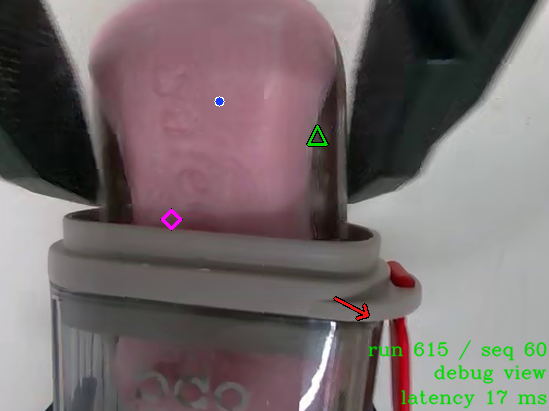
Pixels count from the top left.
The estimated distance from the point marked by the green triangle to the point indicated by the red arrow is 0.036 m.
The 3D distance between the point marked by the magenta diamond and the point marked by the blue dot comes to 0.023 m.
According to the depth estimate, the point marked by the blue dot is 0.077 m from the camera.
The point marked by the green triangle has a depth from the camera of 0.085 m.
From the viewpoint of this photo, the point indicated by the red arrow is 0.072 m away.
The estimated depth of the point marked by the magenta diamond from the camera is 0.078 m.
